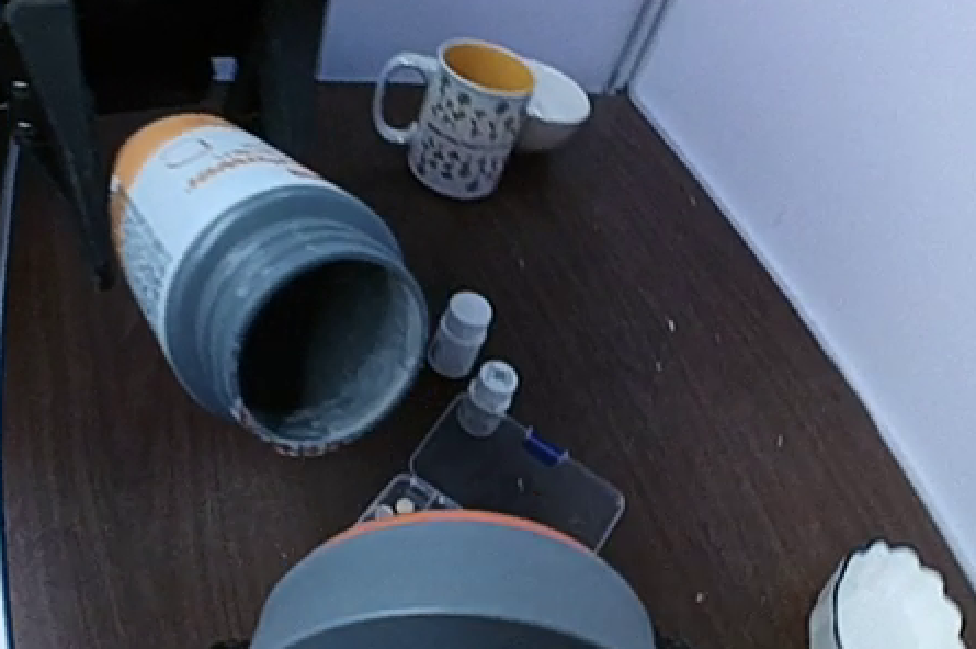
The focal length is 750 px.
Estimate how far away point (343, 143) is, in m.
0.68
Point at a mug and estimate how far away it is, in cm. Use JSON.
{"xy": [463, 132], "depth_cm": 61.1}
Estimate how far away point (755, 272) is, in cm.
72.2
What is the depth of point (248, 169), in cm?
14.6
